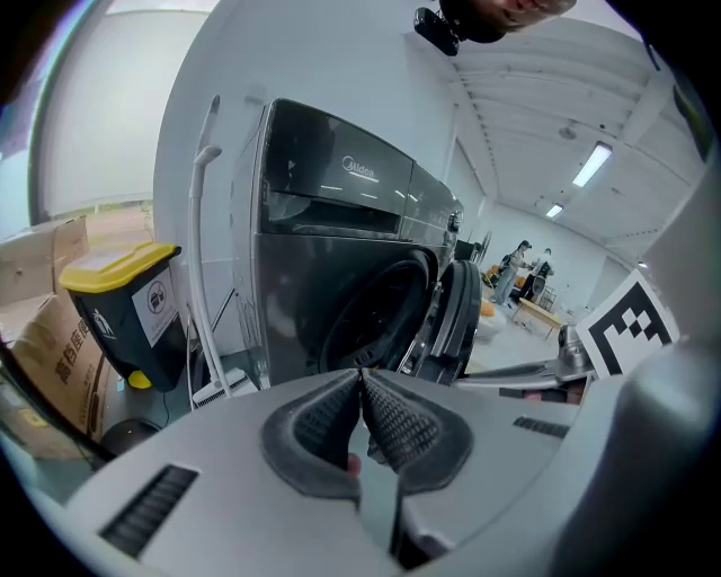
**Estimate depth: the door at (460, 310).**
0.195 meters.

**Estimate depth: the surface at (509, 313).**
2.916 meters.

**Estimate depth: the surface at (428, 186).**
0.283 meters.

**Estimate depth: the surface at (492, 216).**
4.524 meters.

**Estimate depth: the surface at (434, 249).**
0.409 meters.

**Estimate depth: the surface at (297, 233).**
0.177 meters.

